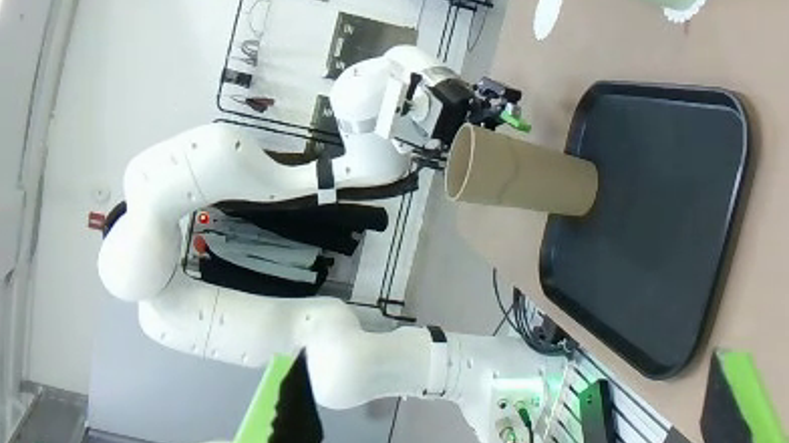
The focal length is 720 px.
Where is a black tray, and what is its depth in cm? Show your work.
Position in the image: (635, 268)
Endpoints: (612, 347), (676, 87)
Size in the image = √((676 − 612)² + (347 − 87)²) = 268 px
Actual size ≈ 26.5 cm
Distance from the camera = focal length × actual size ÷ size in the image = 720 × 26.5 ÷ 268 = 71.2 cm
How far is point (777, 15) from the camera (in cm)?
56.6
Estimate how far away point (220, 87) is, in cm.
433.6
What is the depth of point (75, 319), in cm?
434.6
